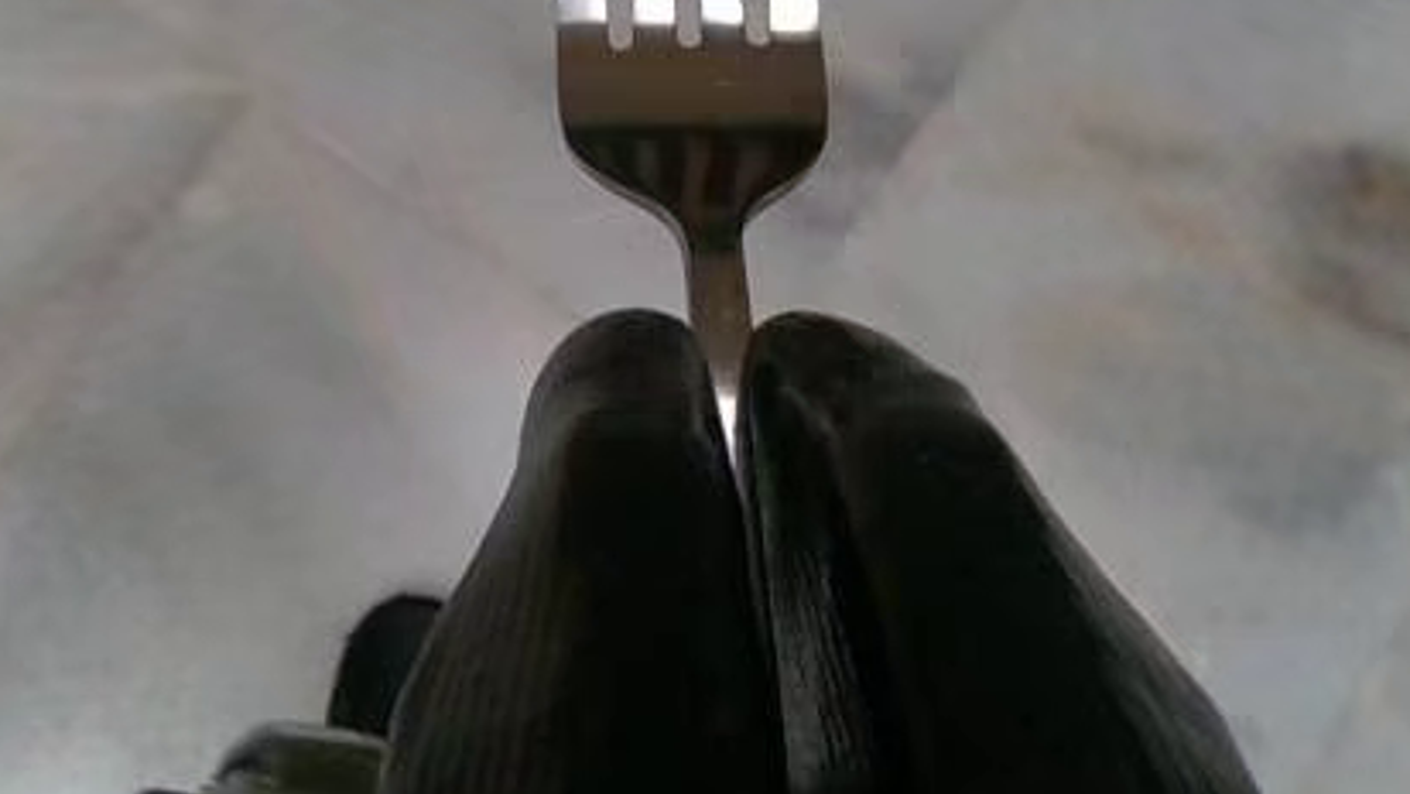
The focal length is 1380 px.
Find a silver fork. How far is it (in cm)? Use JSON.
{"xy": [703, 124], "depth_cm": 11.7}
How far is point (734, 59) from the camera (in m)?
0.119
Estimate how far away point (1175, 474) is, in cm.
65.8
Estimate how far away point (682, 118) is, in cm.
11.8
